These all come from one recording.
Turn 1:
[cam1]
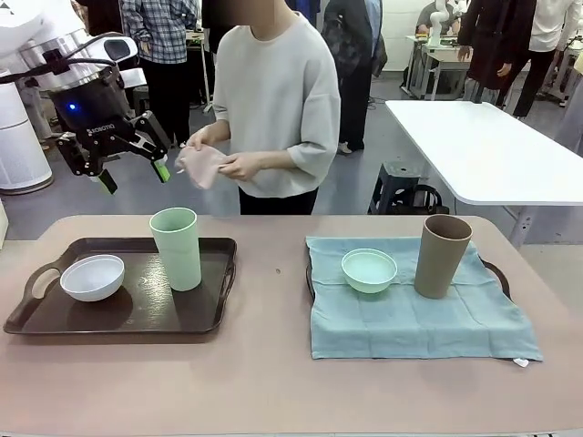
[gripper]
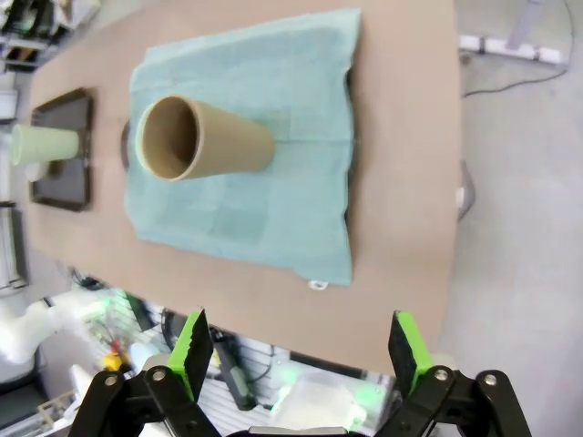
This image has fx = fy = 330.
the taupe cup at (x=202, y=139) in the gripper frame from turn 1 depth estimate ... 276mm
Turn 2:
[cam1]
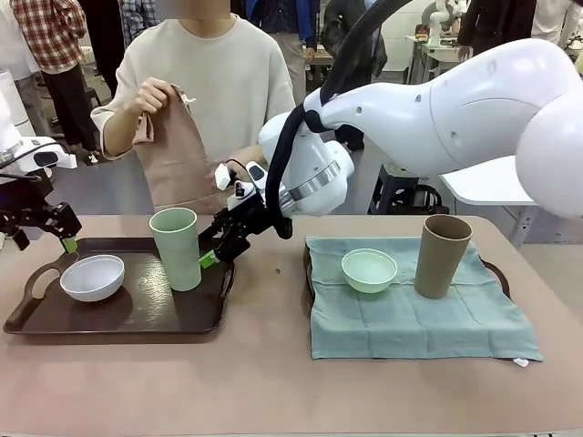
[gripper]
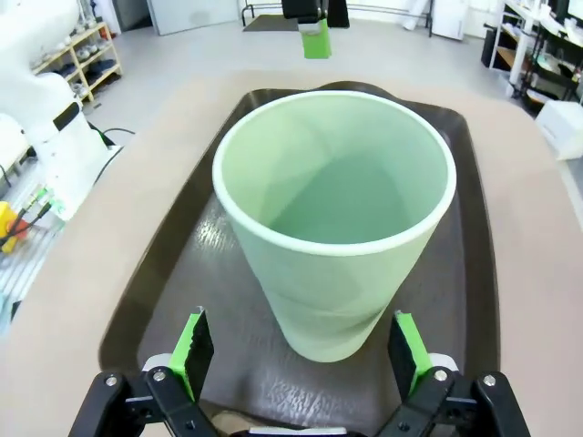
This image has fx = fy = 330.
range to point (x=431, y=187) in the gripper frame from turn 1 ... 355mm
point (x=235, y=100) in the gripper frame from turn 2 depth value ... 444mm
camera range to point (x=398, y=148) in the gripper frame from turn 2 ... 139mm
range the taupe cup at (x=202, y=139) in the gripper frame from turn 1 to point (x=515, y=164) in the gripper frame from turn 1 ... 1155mm
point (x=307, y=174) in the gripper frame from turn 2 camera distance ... 166mm
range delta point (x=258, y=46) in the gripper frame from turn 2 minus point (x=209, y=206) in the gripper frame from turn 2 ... 2400mm
